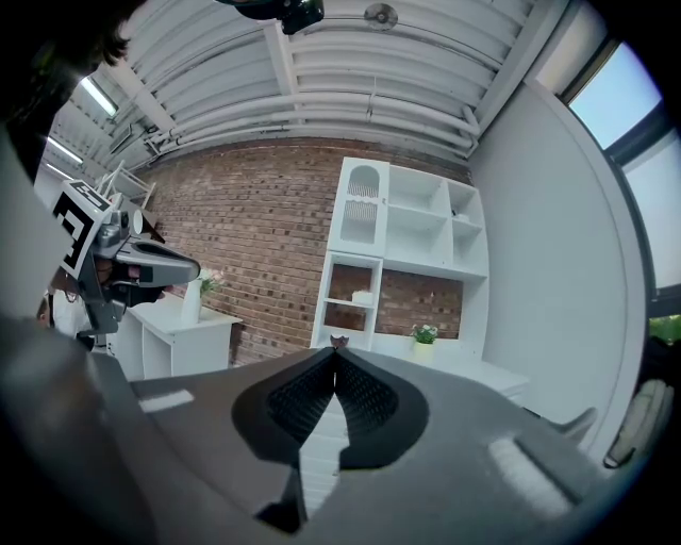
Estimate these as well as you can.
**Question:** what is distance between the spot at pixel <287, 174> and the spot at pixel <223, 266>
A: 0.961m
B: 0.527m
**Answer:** A

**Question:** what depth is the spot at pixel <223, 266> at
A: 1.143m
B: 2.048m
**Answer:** A

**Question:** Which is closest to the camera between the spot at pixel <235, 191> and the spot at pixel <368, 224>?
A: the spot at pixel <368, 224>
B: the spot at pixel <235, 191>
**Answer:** A

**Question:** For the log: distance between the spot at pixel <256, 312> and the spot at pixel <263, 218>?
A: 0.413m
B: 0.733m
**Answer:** B

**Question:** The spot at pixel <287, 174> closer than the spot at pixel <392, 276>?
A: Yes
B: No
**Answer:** B

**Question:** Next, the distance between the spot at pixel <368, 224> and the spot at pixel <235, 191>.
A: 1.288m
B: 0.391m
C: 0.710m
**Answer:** A

